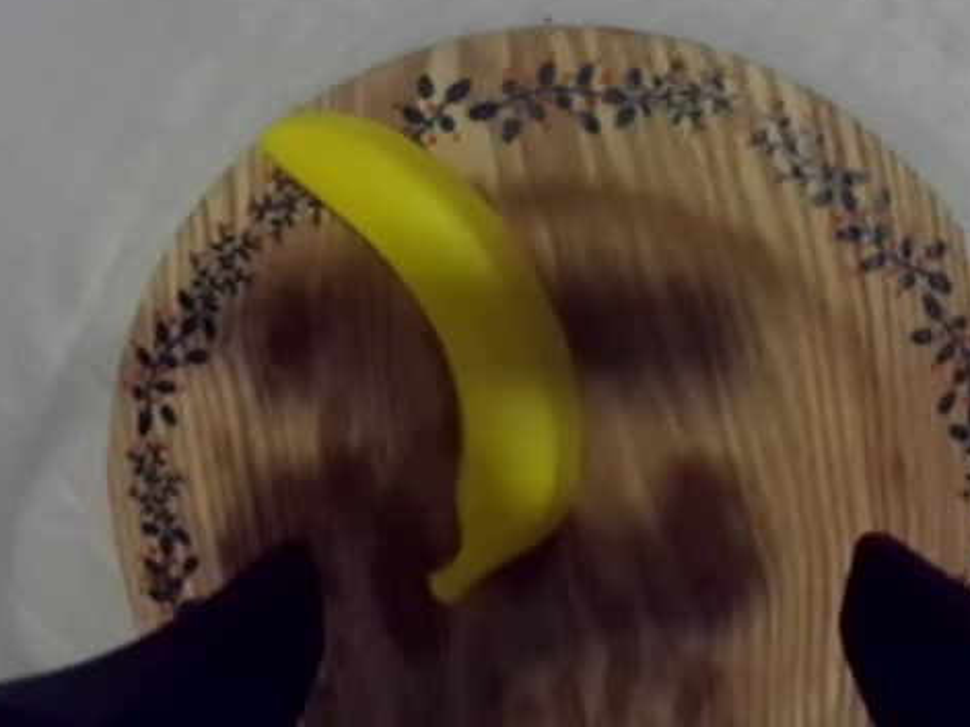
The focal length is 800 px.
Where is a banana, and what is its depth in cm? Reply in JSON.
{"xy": [377, 180], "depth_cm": 23.3}
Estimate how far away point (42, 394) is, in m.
0.267
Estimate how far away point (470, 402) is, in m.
0.232
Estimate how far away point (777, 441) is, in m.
0.247
